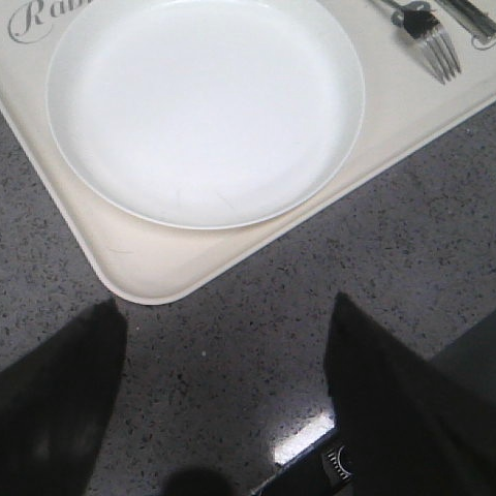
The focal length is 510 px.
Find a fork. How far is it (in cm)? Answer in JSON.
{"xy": [422, 25], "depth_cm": 32.2}
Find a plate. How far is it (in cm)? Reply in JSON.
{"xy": [206, 114], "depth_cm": 31.0}
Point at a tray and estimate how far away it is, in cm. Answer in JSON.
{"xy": [153, 264], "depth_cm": 27.5}
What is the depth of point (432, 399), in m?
0.079
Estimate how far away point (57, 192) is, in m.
0.286
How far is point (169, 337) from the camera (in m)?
0.262
